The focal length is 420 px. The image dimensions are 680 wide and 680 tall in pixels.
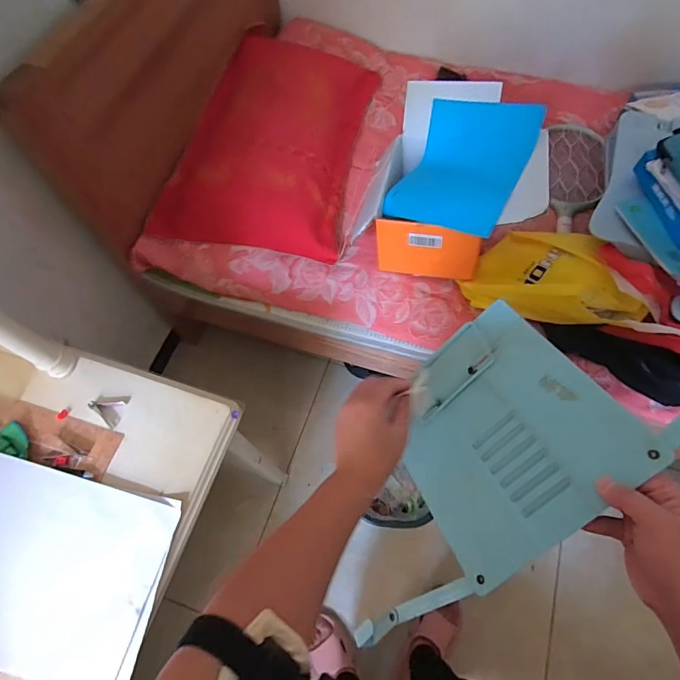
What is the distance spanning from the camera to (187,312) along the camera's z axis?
4.649 feet

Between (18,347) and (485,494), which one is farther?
(18,347)

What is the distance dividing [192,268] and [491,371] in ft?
2.740

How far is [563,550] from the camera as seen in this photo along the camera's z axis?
118.3 centimetres

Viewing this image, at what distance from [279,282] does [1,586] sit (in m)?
0.763

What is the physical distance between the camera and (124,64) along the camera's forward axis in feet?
2.987

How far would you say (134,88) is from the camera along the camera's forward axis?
0.962 m

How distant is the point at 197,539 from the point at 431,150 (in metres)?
1.191

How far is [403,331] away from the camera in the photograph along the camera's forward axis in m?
1.020

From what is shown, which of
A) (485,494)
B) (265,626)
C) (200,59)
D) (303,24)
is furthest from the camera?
(303,24)

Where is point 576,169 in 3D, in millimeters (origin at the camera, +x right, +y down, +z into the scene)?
(674, -485, 1208)

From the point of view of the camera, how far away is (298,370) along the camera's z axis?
142.7 centimetres

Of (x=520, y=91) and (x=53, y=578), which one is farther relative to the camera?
(x=520, y=91)

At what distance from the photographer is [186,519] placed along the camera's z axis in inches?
21.51

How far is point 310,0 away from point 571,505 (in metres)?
1.690

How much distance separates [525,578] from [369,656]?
1.570ft

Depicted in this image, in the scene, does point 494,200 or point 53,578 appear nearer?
point 53,578

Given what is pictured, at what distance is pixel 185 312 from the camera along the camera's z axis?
4.642ft

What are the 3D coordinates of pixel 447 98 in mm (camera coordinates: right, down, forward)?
(257, -578, 1015)

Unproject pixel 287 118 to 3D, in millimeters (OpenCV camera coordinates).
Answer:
(-138, -581, 1111)

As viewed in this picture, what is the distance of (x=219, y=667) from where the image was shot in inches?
10.10

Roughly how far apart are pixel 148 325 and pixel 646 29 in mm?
1790

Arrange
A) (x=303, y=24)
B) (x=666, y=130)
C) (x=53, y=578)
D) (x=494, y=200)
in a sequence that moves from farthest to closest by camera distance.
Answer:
(x=303, y=24) > (x=666, y=130) > (x=494, y=200) > (x=53, y=578)
